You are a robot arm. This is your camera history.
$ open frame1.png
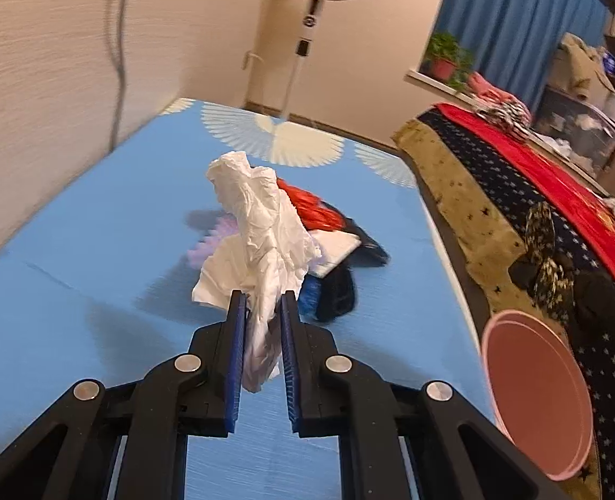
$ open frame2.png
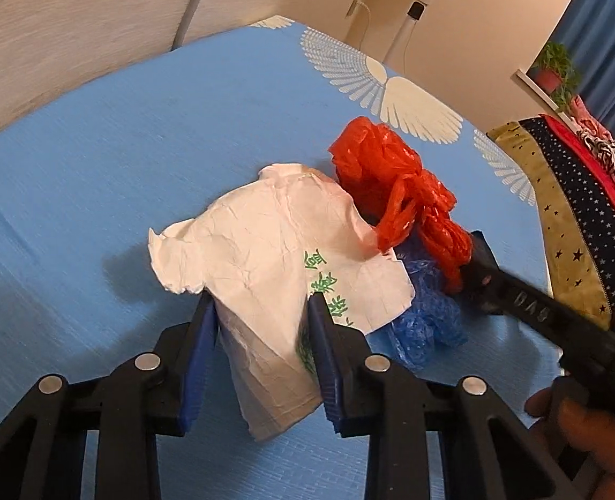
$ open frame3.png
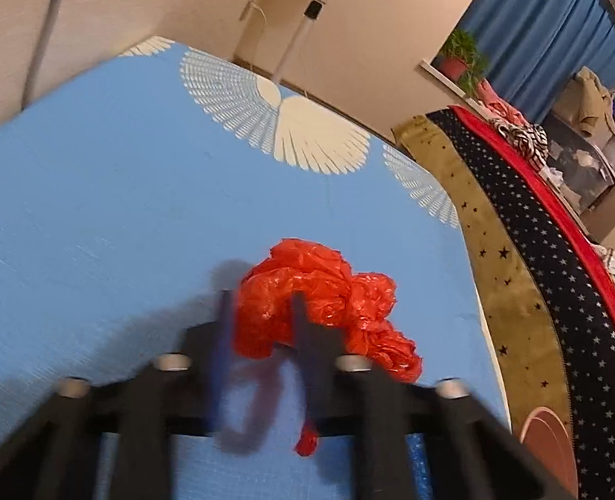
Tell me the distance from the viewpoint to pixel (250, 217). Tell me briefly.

The camera is separated from pixel (250, 217) by 23.1 centimetres.

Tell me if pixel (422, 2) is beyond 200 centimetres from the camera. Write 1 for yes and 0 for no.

0

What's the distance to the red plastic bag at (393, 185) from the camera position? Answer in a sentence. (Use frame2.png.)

Measured from the camera, the red plastic bag at (393, 185) is 15.4 centimetres away.

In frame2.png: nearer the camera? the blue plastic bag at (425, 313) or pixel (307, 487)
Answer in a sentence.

Comparing the blue plastic bag at (425, 313) and pixel (307, 487), the smaller distance from the camera belongs to pixel (307, 487).

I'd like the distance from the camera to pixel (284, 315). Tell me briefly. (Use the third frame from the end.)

The camera sees pixel (284, 315) at a depth of 10.5 centimetres.

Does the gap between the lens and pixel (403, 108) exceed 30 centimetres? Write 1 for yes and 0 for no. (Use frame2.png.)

1

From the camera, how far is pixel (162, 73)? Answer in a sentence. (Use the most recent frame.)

As far as I can tell, pixel (162, 73) is 29.4 centimetres from the camera.

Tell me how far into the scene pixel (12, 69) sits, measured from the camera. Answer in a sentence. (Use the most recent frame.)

As far as I can tell, pixel (12, 69) is 13.0 centimetres from the camera.

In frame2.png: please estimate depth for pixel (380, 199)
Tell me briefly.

Pixel (380, 199) lies at roughly 16.4 centimetres from the camera.

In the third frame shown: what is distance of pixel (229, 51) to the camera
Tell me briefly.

Along the camera's viewing axis, pixel (229, 51) is 105.7 centimetres out.

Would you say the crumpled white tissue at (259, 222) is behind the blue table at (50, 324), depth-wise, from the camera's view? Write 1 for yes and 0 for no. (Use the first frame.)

0

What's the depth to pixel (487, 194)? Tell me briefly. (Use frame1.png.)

Pixel (487, 194) has a depth from the camera of 68.4 centimetres.

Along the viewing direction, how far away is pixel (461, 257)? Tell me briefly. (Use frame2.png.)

The depth of pixel (461, 257) is 20.4 centimetres.

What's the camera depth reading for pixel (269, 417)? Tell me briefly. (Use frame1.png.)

The range from the camera to pixel (269, 417) is 19.7 centimetres.

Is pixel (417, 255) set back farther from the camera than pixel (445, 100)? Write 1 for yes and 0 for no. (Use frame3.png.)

0

